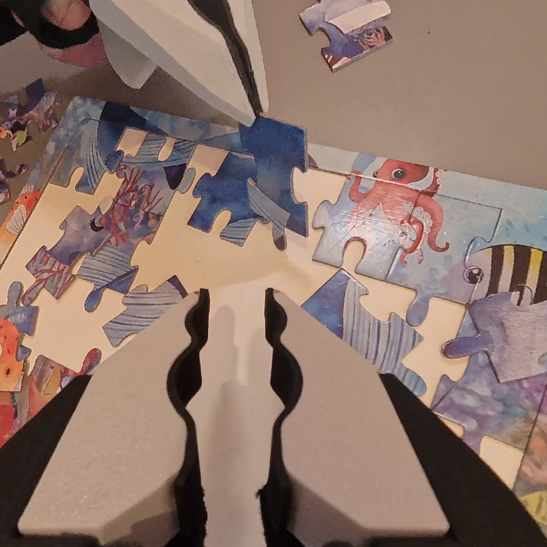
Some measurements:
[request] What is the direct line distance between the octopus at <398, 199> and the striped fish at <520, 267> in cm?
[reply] 5.9
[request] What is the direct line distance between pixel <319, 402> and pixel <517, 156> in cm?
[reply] 17.1
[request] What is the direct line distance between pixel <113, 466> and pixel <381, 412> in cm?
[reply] 5.3
